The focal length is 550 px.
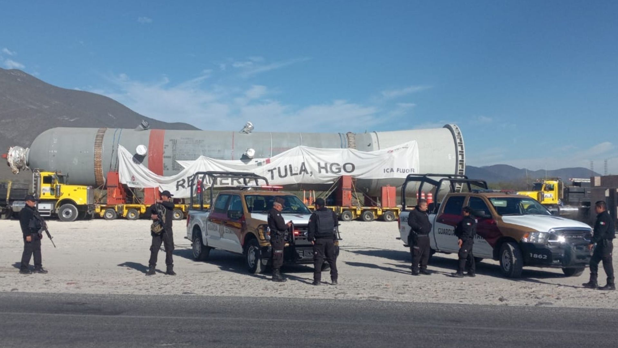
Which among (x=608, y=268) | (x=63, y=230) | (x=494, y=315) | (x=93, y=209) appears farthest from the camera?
(x=93, y=209)

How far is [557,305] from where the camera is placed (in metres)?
8.79

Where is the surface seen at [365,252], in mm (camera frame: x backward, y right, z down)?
(-16453, 1668, 2320)

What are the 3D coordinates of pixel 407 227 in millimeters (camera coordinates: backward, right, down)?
(-14555, 2586, 1408)

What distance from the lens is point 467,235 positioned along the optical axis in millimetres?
11641

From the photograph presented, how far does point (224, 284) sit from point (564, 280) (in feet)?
23.1

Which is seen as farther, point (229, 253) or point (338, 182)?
point (338, 182)

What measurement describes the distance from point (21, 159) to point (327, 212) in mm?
25313

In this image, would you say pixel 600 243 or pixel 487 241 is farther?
pixel 487 241

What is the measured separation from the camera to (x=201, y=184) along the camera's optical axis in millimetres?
15281

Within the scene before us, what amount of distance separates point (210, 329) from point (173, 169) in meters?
22.9

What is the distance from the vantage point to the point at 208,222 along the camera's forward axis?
1367cm

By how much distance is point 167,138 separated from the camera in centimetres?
2939

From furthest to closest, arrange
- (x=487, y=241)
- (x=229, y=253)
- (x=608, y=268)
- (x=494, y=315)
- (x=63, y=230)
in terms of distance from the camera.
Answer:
1. (x=63, y=230)
2. (x=229, y=253)
3. (x=487, y=241)
4. (x=608, y=268)
5. (x=494, y=315)

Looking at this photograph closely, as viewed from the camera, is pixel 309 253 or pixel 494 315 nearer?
pixel 494 315

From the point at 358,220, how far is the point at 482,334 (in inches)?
899

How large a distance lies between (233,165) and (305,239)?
17.5 meters

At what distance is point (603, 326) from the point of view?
7.34 meters

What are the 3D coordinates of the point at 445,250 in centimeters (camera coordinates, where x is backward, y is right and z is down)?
(-1328, 329, 183)

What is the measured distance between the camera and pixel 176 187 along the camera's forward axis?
93.3ft

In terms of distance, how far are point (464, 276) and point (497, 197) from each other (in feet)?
6.85

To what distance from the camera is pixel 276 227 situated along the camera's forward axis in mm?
10570

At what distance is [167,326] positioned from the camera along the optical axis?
702 cm
